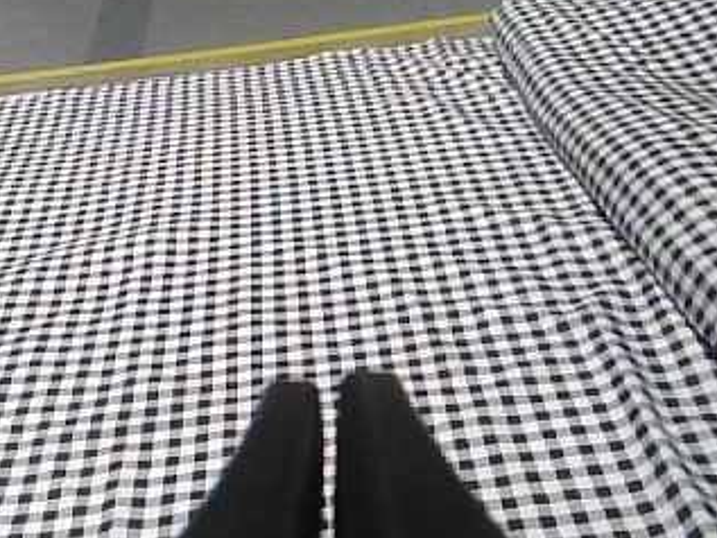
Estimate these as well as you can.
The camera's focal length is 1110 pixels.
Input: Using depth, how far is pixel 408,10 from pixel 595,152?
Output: 221.6 cm
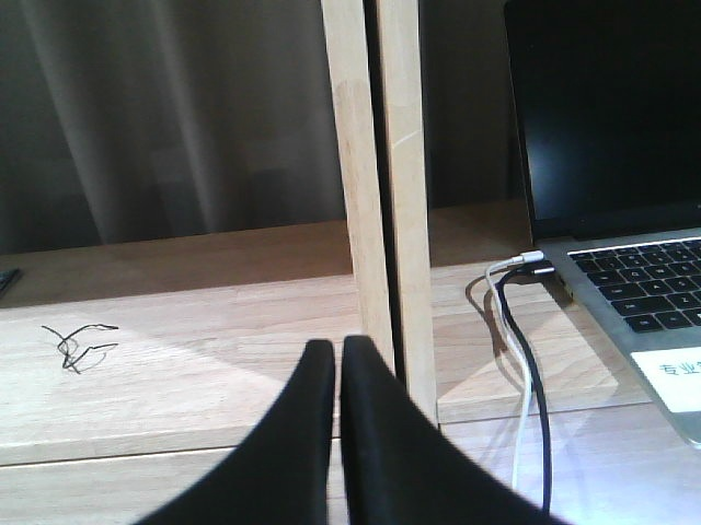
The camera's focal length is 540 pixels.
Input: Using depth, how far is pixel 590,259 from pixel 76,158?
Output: 56.2 cm
